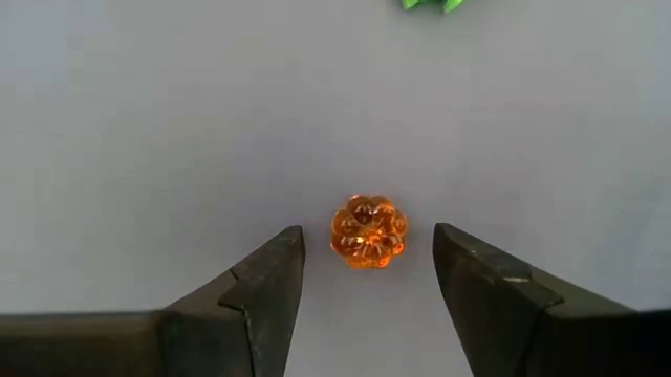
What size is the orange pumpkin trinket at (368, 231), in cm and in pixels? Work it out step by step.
True size ≈ 2.2 cm
Edges: (330, 231), (406, 231)
Size in the image = 406 - 330 = 76 px
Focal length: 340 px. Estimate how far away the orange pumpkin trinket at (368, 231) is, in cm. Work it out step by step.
Depth = focal length × true size / size in the image = 340 × 2.2 / 76 = 9.8 cm
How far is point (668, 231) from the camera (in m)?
0.119
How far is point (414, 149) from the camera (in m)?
0.104
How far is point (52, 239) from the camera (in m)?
0.097
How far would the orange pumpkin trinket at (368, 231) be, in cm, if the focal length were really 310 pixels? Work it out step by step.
Depth = focal length × true size / size in the image = 310 × 2.2 / 76 = 9.0 cm
